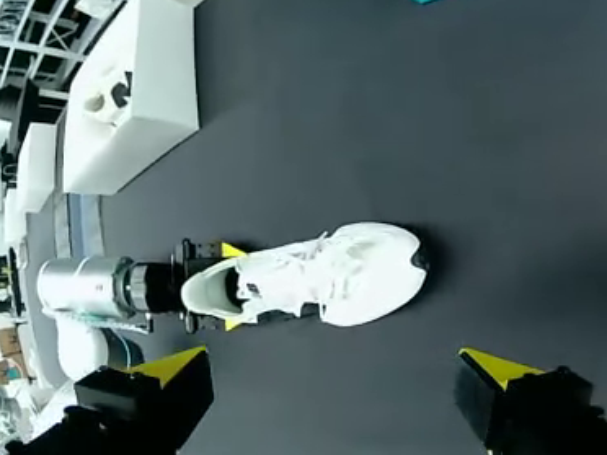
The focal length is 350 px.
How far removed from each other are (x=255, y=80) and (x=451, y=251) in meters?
0.375

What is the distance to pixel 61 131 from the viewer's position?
116.4 cm

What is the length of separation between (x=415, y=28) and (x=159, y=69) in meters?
0.410

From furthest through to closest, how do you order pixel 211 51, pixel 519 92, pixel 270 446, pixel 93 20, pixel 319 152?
pixel 93 20, pixel 211 51, pixel 270 446, pixel 319 152, pixel 519 92

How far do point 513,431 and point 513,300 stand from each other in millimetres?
292

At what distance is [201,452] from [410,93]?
78.2cm

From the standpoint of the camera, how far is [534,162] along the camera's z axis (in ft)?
0.930

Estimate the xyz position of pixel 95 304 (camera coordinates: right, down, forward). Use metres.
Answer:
(-0.317, 0.113, 0.441)

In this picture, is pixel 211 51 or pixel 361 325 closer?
pixel 361 325

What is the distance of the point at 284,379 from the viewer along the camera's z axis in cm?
46.7

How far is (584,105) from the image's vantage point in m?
0.246

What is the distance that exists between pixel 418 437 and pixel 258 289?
272 mm

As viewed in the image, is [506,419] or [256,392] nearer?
[506,419]

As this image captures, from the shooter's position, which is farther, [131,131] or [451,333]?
[131,131]

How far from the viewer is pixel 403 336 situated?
36.6 cm

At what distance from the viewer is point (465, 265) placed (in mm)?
328

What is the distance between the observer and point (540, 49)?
10.50 inches

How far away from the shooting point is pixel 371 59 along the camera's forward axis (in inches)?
15.09

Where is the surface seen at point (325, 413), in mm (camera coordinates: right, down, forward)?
(26, 260, 429)

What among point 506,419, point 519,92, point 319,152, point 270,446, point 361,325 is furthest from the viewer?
point 270,446

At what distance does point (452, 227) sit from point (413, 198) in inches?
2.14

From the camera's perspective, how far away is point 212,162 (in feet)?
1.781

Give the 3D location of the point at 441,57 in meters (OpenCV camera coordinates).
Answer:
(0.153, -0.195, 0.334)
